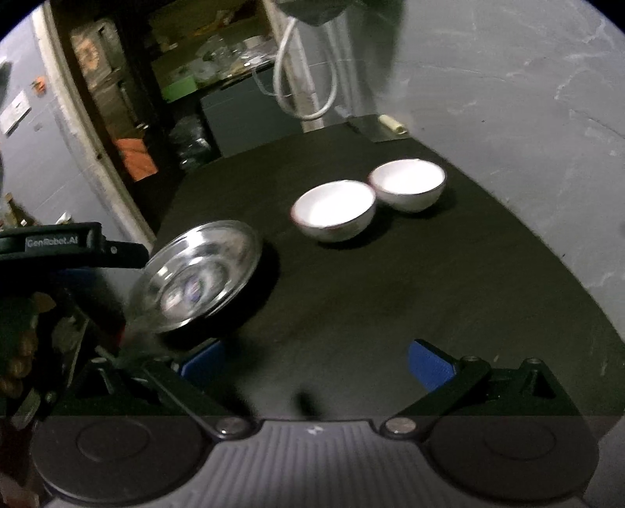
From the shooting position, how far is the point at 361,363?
20.2cm

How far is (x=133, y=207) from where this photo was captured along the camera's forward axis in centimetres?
89.6

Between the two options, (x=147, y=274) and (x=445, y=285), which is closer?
(x=445, y=285)

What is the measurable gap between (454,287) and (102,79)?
189.3 centimetres

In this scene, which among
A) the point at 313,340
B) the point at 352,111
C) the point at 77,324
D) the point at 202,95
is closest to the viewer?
the point at 313,340

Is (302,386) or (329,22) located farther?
(329,22)

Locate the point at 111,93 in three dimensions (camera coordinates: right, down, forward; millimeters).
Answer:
(-1162, -995, 1096)

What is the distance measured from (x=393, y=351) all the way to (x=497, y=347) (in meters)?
0.081

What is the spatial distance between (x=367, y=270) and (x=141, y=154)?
172.0 cm

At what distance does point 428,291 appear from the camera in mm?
230

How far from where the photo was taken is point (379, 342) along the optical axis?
21.0 cm

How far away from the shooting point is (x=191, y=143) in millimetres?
1587

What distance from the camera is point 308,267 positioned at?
28.8 cm

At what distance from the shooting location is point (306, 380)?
20.2 cm

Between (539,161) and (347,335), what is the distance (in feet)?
0.815

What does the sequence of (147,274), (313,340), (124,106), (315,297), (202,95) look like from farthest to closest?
(202,95) > (124,106) > (147,274) > (315,297) > (313,340)

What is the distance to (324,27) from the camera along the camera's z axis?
596 millimetres

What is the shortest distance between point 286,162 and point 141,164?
4.793 ft

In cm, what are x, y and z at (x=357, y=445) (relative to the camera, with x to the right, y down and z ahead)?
(0.8, 3.4, 4.9)

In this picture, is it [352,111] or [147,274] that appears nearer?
[147,274]

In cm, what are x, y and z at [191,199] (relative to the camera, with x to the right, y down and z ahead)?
(-23.2, -13.0, 49.3)

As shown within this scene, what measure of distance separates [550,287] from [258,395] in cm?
26.4

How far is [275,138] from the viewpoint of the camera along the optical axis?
118.7 cm
